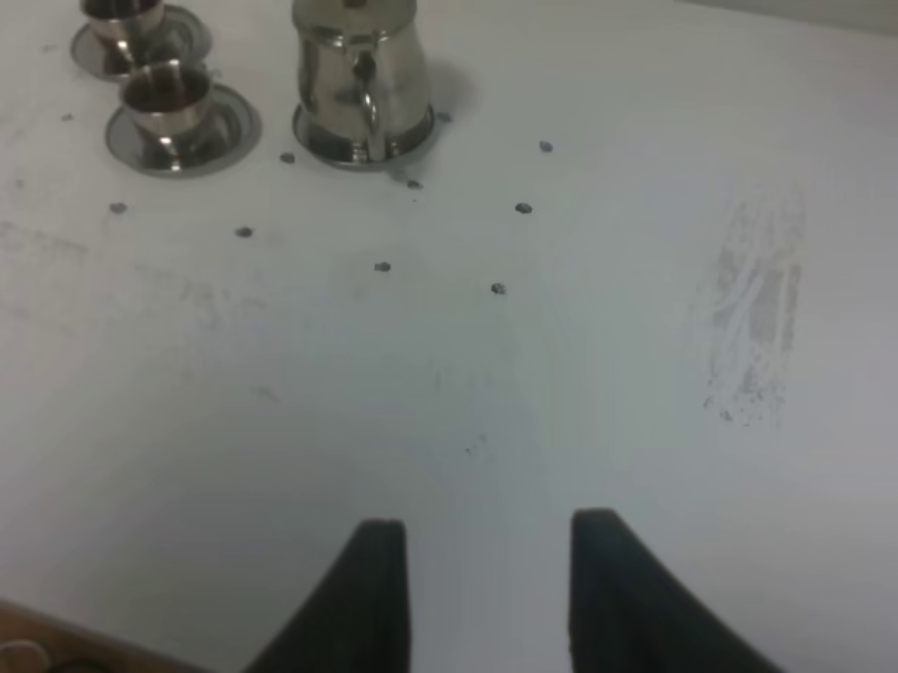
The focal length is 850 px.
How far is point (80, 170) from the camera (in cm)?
54.5
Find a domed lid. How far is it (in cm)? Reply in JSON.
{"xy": [341, 21], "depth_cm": 49.7}
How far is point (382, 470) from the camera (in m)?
0.42
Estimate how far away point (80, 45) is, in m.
0.60
